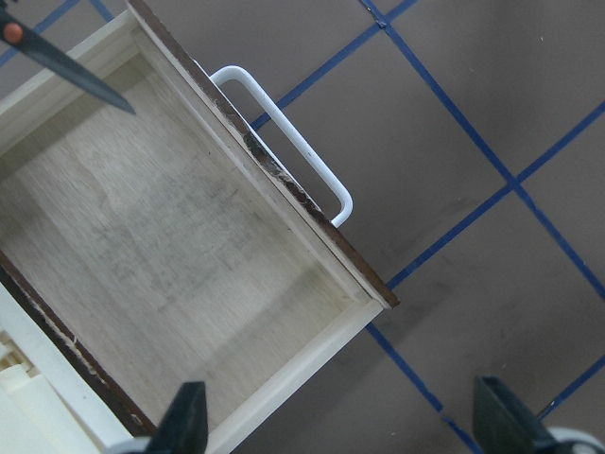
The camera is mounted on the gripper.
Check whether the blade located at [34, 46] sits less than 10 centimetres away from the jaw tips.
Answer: no
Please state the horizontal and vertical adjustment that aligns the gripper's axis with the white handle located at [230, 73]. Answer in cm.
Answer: 7.7 centimetres to the left and 17.0 centimetres up
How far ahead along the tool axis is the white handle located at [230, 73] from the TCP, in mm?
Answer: 232 millimetres
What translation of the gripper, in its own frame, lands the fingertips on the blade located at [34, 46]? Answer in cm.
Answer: 16.1 centimetres to the left, 15.0 centimetres up and 9.3 centimetres forward
